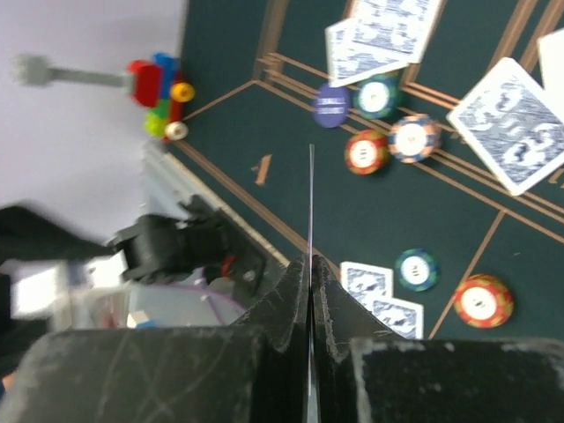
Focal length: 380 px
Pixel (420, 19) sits 12.8 inches from the camera.
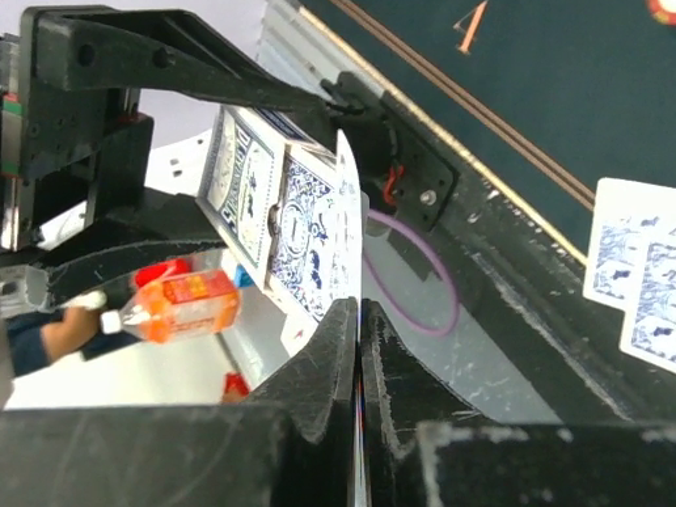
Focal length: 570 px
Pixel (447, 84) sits 19.4 inches from the camera.
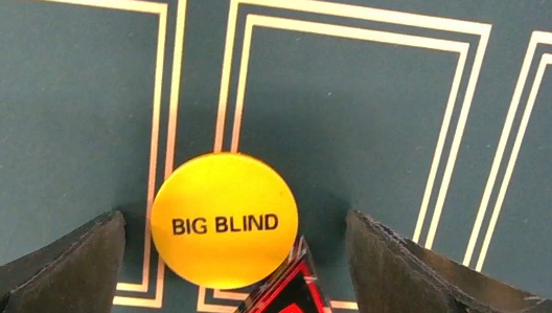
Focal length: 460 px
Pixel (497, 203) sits 6.3 inches from the camera.
